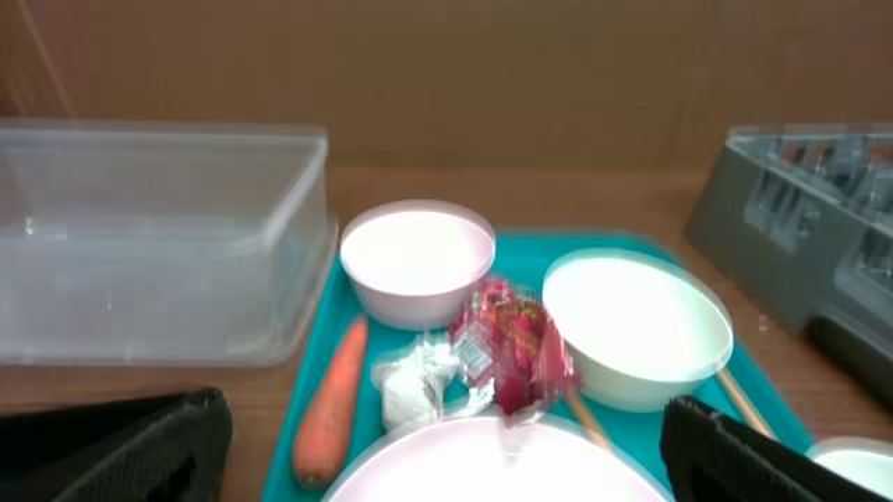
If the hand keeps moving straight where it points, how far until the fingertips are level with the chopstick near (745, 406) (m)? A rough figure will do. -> Estimated 0.14 metres.
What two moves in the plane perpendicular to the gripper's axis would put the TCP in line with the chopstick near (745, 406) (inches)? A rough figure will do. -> Shift 7 inches right and 6 inches down.
